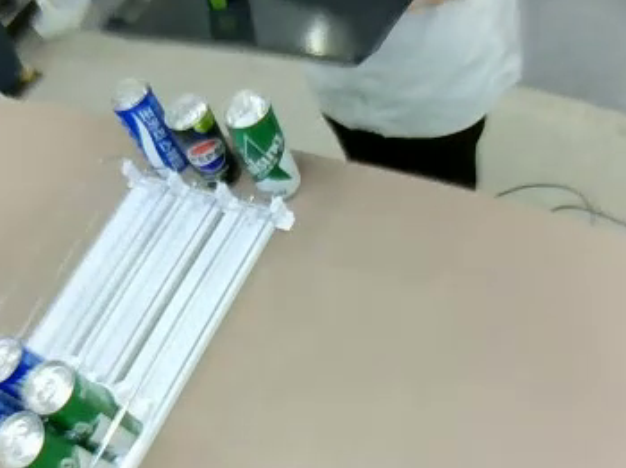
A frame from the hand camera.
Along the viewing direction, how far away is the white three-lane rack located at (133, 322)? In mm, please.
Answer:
715 millimeters from the camera.
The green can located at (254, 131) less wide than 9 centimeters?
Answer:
yes
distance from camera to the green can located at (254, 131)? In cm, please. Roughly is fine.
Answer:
About 64 centimeters.
